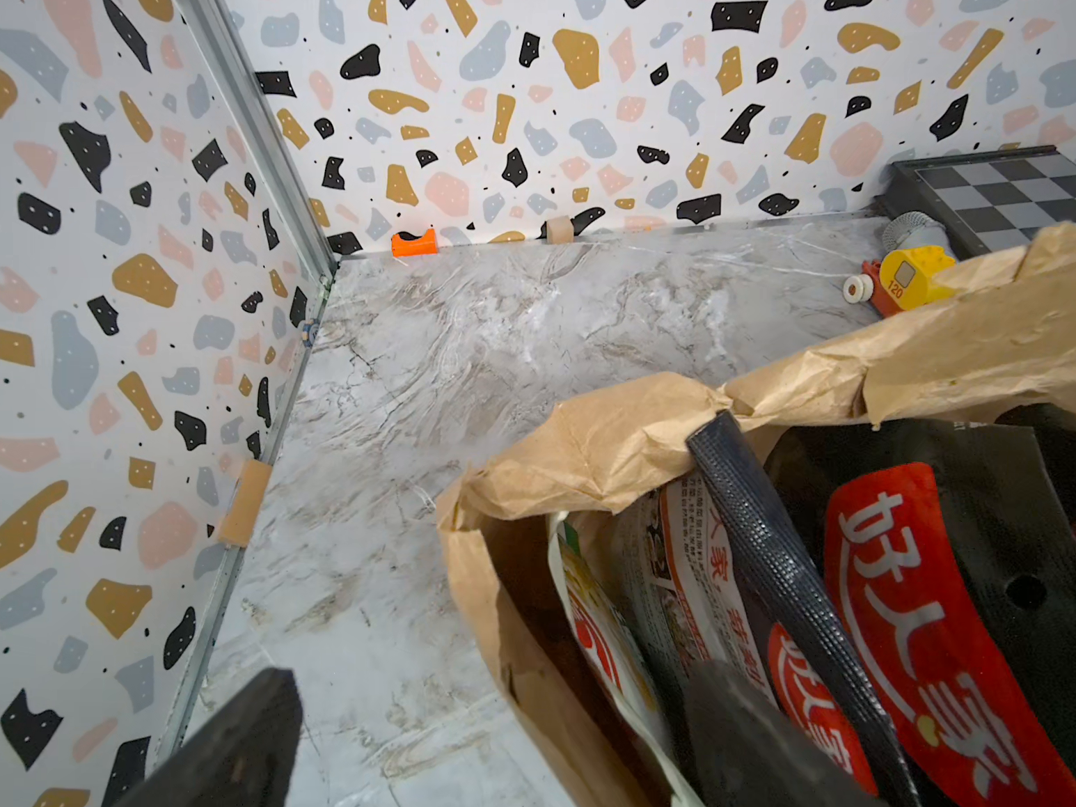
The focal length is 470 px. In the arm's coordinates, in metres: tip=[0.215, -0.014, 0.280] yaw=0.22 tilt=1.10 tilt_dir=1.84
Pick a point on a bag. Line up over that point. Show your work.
Bag: at (1043, 331)
Where the gripper would land: (531, 759)
Offset right in the image: about 0.154 m
Offset up in the image: about 0.081 m
Image right, in the arm's axes = (cos(yaw), sin(yaw)) = (cos(0.22), sin(0.22)) = (0.976, 0.218)
Image up, in the arm's axes = (-sin(yaw), cos(yaw)) = (-0.218, 0.976)
Move = offset right * image right + offset up * image up = 0.154 * (0.976, 0.218) + 0.081 * (-0.218, 0.976) = (0.133, 0.113) m
Goal = tip + move = (0.215, -0.014) + (0.133, 0.113) = (0.348, 0.099) m
Distance to move = sqrt(0.133^2 + 0.113^2) = 0.175 m
Lined up already (within 0.02 m)? 0.175 >= 0.02, so no
